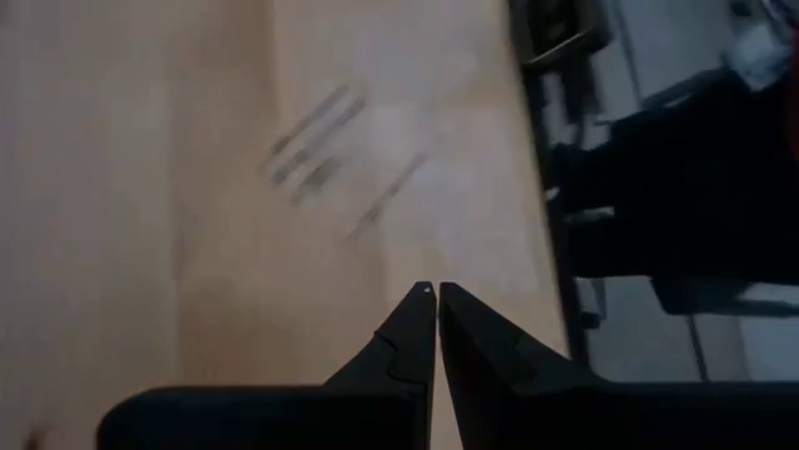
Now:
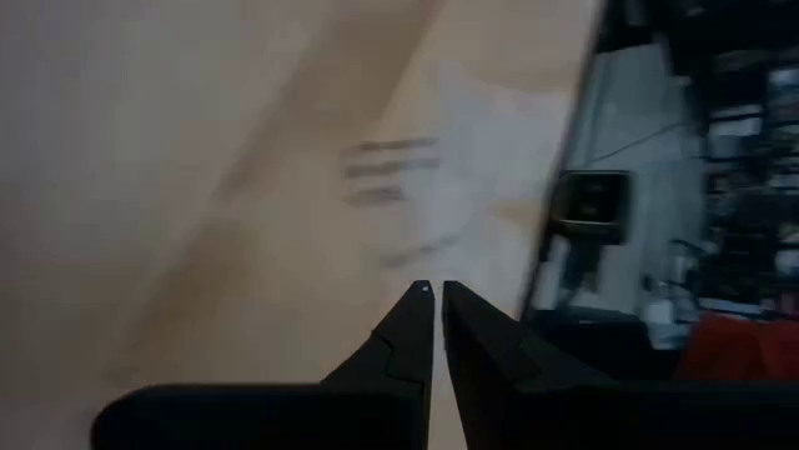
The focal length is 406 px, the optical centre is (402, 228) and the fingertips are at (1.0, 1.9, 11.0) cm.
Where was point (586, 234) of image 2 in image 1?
[566, 54]
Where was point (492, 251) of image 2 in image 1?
[477, 149]
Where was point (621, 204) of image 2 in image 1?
[581, 5]
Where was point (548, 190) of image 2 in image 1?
[505, 31]
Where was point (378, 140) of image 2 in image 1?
[289, 128]
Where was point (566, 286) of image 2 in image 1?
[571, 122]
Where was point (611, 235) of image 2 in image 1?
[589, 44]
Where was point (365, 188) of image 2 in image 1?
[300, 180]
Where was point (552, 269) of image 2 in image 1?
[553, 110]
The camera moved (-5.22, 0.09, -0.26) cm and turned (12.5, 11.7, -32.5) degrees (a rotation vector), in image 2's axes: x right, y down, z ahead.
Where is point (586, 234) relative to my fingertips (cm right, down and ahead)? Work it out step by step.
Same point in image 1: (566, 54)
Lens distortion: small
With the camera's turn undone = (566, 54) rotated by (-12.5, -11.7, 32.5) degrees = (511, 234)
Parallax in x = 511 - 586 = -75 px
Pixels from centre = 511 - 402 = 109 px
Depth = (focal length * move right - pixels from centre * move ahead) / parallax = (406 * (-5.22) - 109 * (-0.26)) / (-75) = (-2119.32 - (-28.34)) / (-75) = -2090.98 / (-75) = 27.9 cm
Right of the camera = (x - centre x) * depth / focal length = (586 - 402) * 27.9 / 406 = 12.6 cm
Down from the camera = (y - centre y) * depth / focal length = (234 - 228) * 27.9 / 406 = 0.4 cm
From the fingertips = (right, down, depth) - fingertips = (12.6, 0.4, 27.9) - (1.0, 1.9, 11.0) = (11.6, -1.5, 16.9) cm
Would closing now pinch that exact spot? no
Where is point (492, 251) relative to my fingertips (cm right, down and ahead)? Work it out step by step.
Same point in image 1: (477, 149)
Lens distortion: small
With the camera's turn undone = (477, 149) rotated by (-12.5, -11.7, 32.5) degrees = (402, 263)
Parallax in x = 402 - 492 = -90 px
Pixels from centre = 402 - 402 = 0 px
Depth = (focal length * move right - pixels from centre * move ahead) / parallax = (406 * (-5.22) - 0 * (-0.26)) / (-90) = (-2119.32 - 0) / (-90) = -2119.32 / (-90) = 23.5 cm
Right of the camera = (x - centre x) * depth / focal length = (492 - 402) * 23.5 / 406 = 5.2 cm
Down from the camera = (y - centre y) * depth / focal length = (251 - 228) * 23.5 / 406 = 1.3 cm
From the fingertips = (right, down, depth) - fingertips = (5.2, 1.3, 23.5) - (1.0, 1.9, 11.0) = (4.2, -0.6, 12.5) cm
Would closing now pinch that exact spot? no
